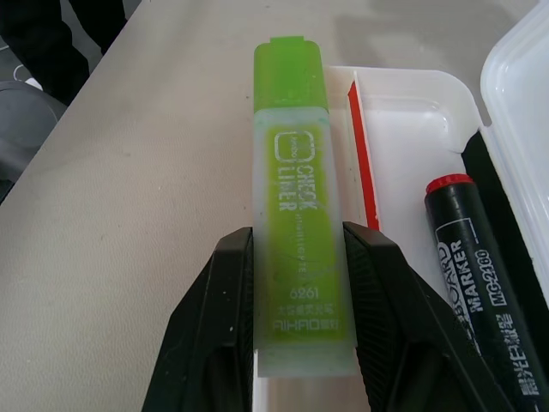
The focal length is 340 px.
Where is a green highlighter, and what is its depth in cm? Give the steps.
Pixel: (298, 215)
Edges: (254, 206), (339, 205)
Span in the image = sqrt((339 - 254)^2 + (206 - 205)^2) = 85 px
Actual span ≈ 2.3 cm
Depth = focal length * actual span / span in the image = 340 * 2.3 / 85 = 9.2 cm
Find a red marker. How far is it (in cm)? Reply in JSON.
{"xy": [473, 258], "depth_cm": 10.7}
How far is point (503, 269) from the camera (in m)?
0.10
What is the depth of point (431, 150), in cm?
14.3
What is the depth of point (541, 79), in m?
0.12
